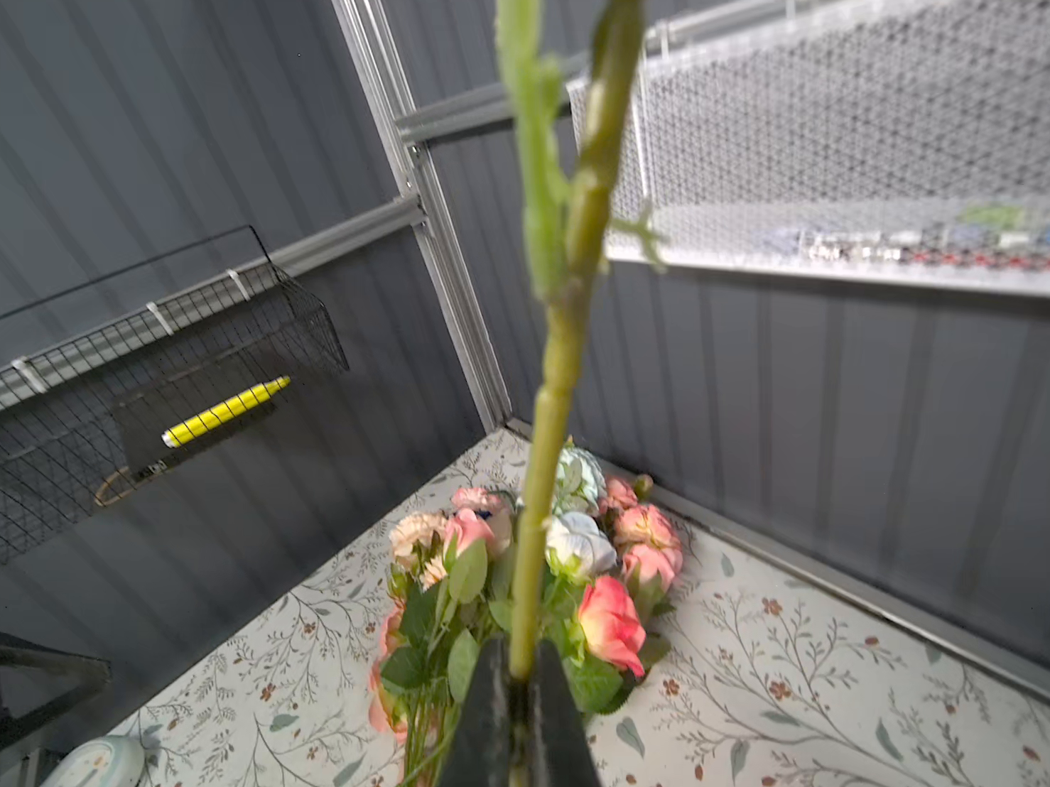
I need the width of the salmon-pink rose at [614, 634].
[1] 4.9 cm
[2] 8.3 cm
[1] 4.9 cm
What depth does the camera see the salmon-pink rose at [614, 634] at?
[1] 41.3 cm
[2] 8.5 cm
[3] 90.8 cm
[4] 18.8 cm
[1] 41.3 cm
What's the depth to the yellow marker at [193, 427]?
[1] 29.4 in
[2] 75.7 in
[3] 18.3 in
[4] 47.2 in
[3] 18.3 in
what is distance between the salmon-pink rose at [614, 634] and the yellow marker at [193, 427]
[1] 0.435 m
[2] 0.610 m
[1] 0.435 m
